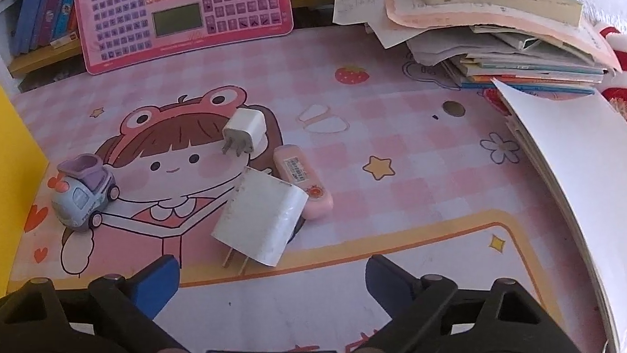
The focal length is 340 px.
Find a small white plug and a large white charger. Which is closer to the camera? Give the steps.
Small white plug: at (243, 132), depth: about 27.2 cm
Large white charger: at (260, 218), depth: about 20.0 cm
Depths: 20.0 < 27.2
Closer: large white charger
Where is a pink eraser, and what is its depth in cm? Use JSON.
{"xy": [305, 177], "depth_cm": 23.8}
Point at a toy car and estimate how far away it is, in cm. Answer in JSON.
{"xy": [84, 195], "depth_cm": 24.0}
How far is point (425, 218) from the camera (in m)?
0.223
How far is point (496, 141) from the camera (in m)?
0.263
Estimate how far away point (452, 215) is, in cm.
22.1
